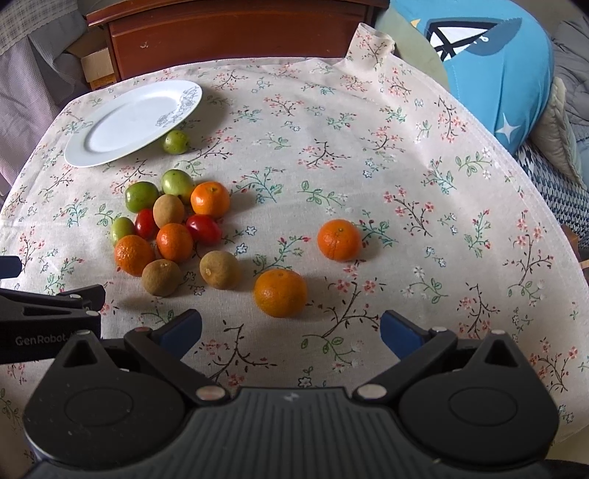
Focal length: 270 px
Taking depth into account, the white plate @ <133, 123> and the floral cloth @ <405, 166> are 350 millimeters apart.
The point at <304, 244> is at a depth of 223 millimeters.
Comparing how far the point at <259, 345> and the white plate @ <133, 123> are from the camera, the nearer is the point at <259, 345>.
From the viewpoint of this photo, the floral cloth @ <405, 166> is 278 millimeters away.
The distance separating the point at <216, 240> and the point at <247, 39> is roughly 375 millimeters.
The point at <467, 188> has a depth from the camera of 244 millimeters.
